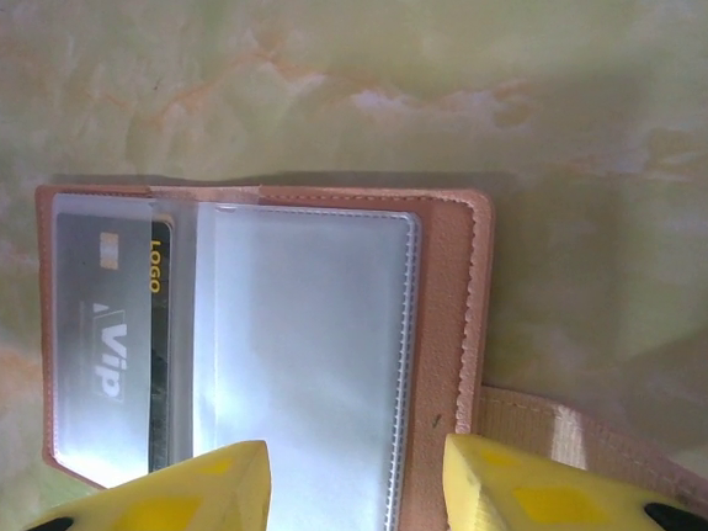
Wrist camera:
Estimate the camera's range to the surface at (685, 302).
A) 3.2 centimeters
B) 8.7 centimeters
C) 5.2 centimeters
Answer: B)
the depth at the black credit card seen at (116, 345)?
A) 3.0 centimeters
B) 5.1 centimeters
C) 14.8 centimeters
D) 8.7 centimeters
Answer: C)
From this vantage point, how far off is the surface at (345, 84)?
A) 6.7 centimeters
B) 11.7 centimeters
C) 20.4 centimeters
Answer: B)
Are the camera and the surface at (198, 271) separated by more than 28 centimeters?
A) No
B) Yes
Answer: A)
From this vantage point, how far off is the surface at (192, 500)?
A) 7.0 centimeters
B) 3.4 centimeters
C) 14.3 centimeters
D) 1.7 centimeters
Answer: A)
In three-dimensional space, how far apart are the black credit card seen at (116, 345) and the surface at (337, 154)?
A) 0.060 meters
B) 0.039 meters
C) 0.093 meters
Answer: C)
